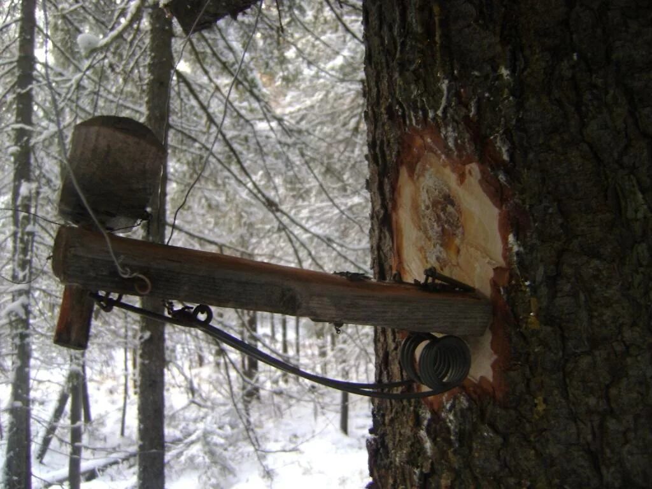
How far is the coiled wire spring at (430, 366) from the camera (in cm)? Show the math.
Endpoints: (399, 362), (471, 362)
Real size ≈ 16.5 cm
Size in pixels = 471 − 399 = 72 px
Focal length ≈ 530 px
Distance from the camera = focal length × real size / size in pixels = 530 × 16.5 / 72 = 121.5 cm
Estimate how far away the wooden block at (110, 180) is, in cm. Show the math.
Endpoints: (110, 115), (110, 231)
Real size ≈ 23.7 cm
Size in pixels = 231 − 115 = 116 px
Distance from the camera = focal length × real size / size in pixels = 530 × 23.7 / 116 = 108.3 cm
